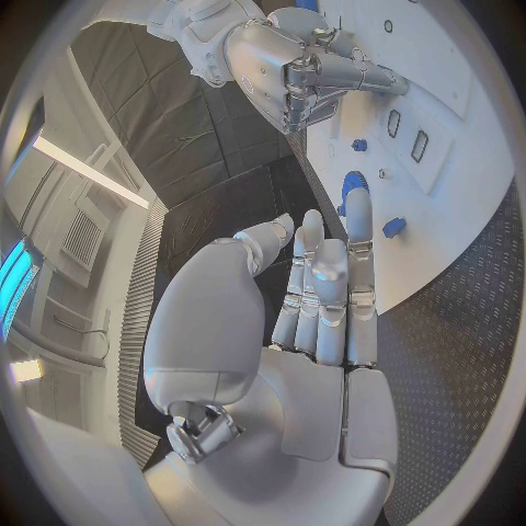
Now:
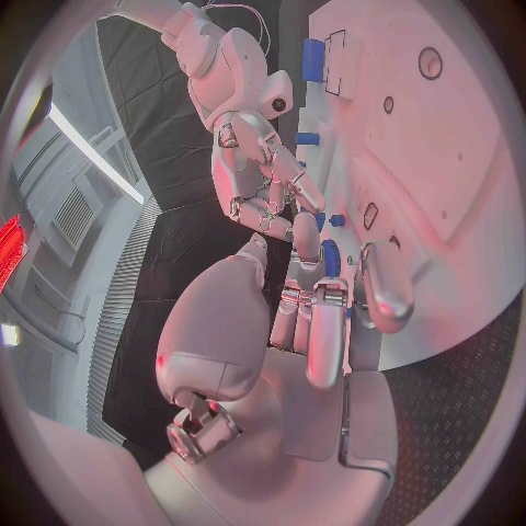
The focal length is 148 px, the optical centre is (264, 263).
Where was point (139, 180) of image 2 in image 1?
[141, 186]
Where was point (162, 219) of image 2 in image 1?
[170, 217]
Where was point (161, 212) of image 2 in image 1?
[168, 210]
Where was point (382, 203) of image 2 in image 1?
[403, 106]
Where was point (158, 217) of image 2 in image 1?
[165, 216]
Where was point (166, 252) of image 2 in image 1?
[178, 247]
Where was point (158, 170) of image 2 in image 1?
[158, 169]
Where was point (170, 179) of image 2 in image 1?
[172, 174]
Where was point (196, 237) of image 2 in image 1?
[207, 224]
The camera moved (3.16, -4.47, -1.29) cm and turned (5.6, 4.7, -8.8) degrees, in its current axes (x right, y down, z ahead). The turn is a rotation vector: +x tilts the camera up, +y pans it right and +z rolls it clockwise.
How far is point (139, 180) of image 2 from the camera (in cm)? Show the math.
In image 1: (141, 186)
Lens distortion: too large to triangulate
Depth by eye: about 183.3 cm
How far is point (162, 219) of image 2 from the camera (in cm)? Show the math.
In image 1: (170, 217)
Lens distortion: too large to triangulate
Depth by eye: about 126.6 cm
